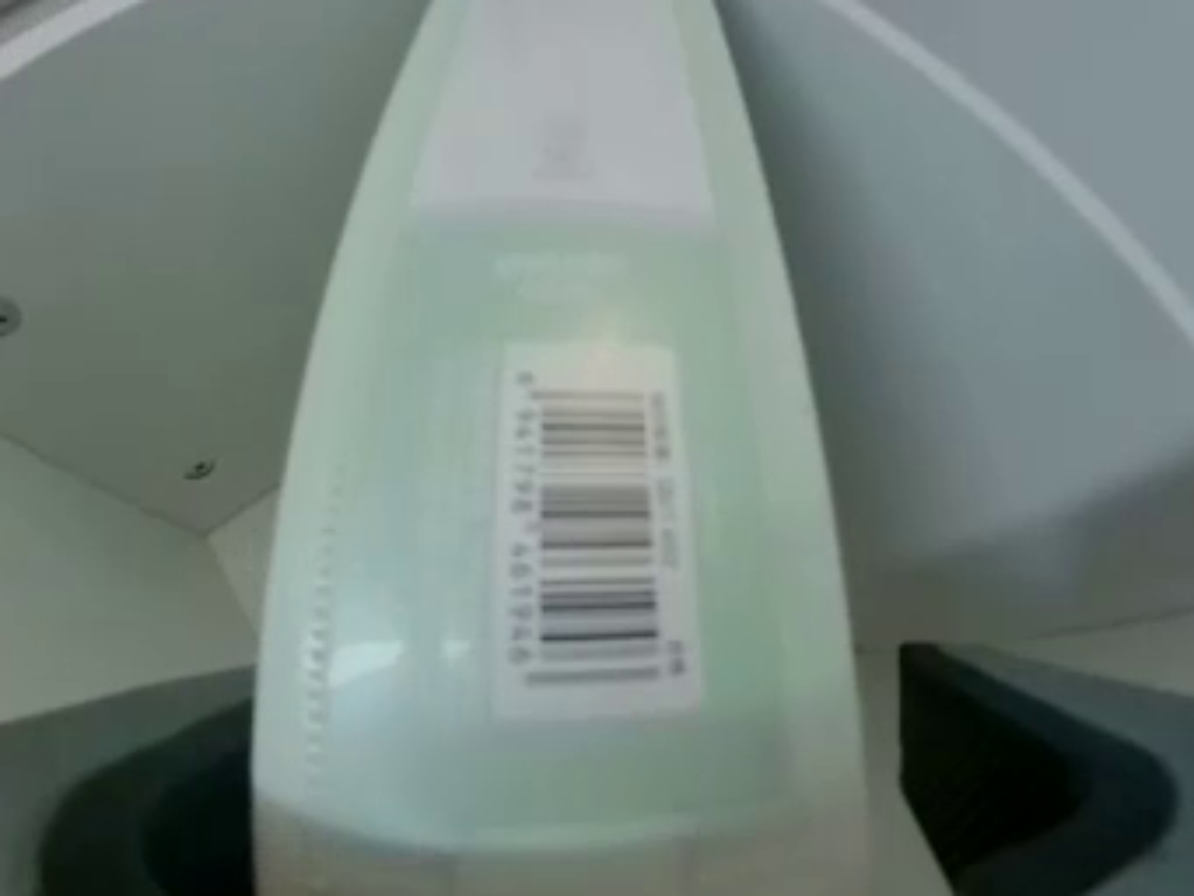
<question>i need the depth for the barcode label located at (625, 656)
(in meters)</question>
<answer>0.050</answer>
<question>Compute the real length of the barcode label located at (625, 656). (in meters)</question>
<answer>0.037</answer>
